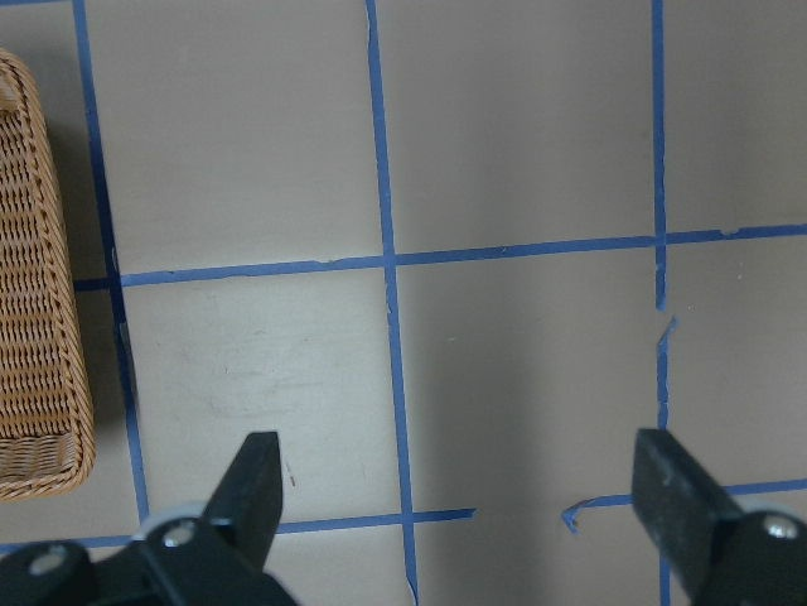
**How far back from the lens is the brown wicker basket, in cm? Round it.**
52

